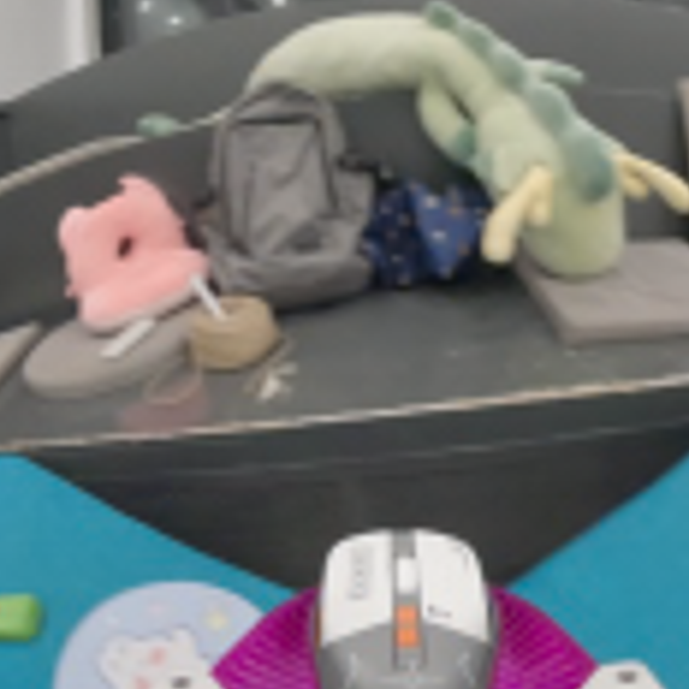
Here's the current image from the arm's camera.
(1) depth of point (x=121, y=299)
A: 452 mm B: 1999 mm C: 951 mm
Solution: C: 951 mm
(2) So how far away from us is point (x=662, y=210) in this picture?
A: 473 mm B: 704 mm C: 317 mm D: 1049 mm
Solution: D: 1049 mm
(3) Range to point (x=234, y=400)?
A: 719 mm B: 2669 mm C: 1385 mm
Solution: A: 719 mm
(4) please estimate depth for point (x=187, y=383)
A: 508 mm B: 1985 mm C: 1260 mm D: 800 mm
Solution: D: 800 mm
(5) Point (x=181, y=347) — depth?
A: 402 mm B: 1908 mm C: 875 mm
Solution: C: 875 mm
